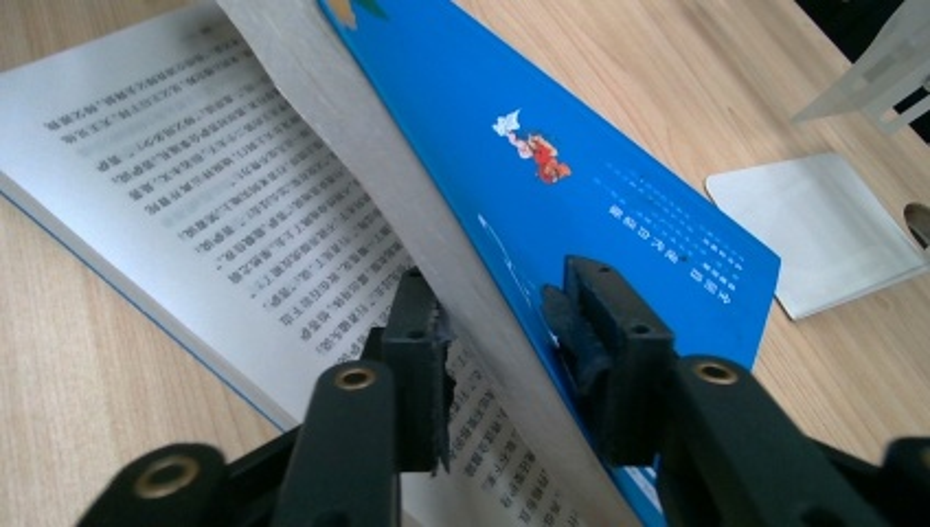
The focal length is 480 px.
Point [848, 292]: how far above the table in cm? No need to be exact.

Relative to the table, the height of point [848, 292] is 0 cm.

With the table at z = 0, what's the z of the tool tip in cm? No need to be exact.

The fingertips are 6 cm off the table.

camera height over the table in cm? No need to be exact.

The camera is 16 cm above the table.

